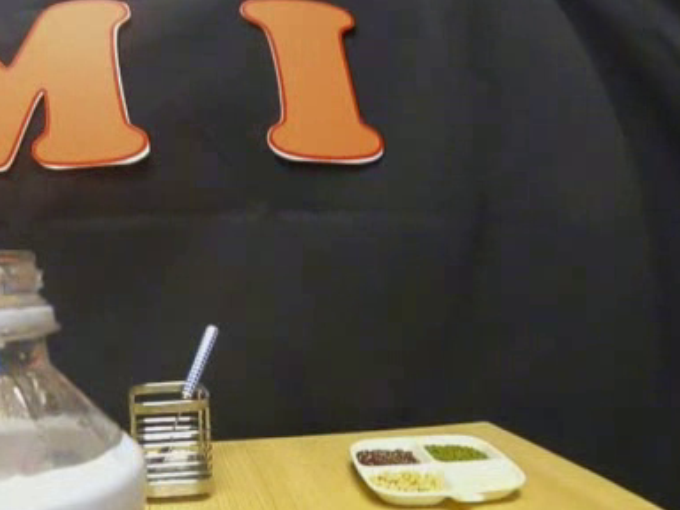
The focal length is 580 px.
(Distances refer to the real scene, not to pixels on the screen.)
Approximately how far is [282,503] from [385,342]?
308 millimetres

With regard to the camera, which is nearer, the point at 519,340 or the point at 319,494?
the point at 319,494

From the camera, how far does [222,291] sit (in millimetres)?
648

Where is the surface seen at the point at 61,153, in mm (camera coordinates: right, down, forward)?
(-307, -150, 623)

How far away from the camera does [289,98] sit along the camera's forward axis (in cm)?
70.6

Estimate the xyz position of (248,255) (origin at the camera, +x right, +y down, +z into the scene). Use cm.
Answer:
(-10.4, 0.2, 66.2)

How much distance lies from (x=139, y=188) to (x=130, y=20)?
0.902ft

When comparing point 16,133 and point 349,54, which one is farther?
point 349,54

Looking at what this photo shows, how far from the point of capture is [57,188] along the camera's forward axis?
0.620m

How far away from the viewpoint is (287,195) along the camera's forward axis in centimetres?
68.4

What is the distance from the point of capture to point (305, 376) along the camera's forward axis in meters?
0.662

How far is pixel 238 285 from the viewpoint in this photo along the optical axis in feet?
2.146

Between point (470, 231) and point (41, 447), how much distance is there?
2.301 ft

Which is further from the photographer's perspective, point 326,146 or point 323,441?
point 326,146

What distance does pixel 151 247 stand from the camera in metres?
0.636

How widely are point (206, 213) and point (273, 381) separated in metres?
0.231

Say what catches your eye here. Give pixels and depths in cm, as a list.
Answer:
- straw (200, 362): 50.3 cm
- divided dish (436, 470): 47.7 cm

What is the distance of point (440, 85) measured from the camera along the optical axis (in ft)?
2.532
